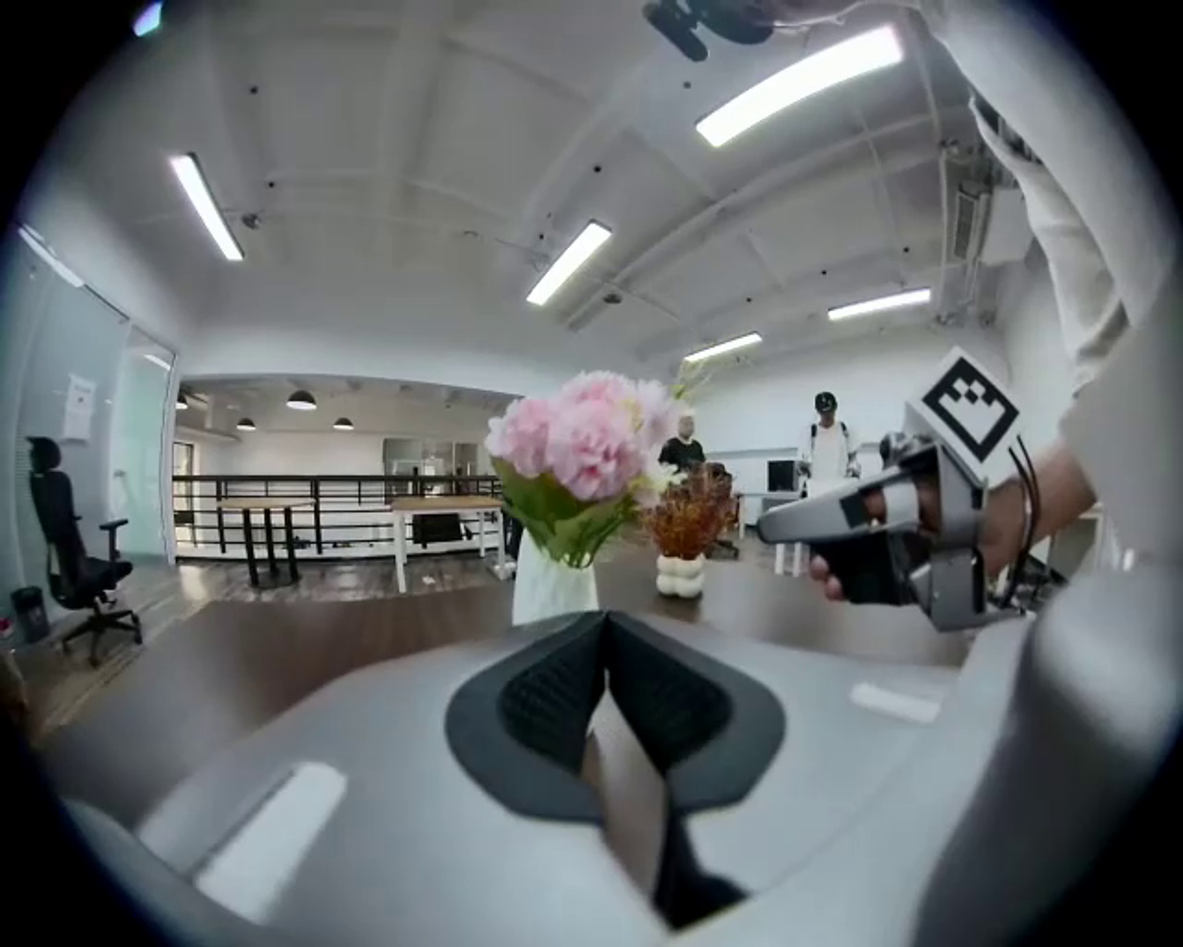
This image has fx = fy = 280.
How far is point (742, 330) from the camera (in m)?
3.794
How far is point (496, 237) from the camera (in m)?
2.420
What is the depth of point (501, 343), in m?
3.480
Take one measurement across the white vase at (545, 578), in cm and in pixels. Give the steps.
Physical size ≈ 5.8 cm
Opposite edges: (516, 578), (594, 578)
Size in the image = 594 − 516 = 78 px
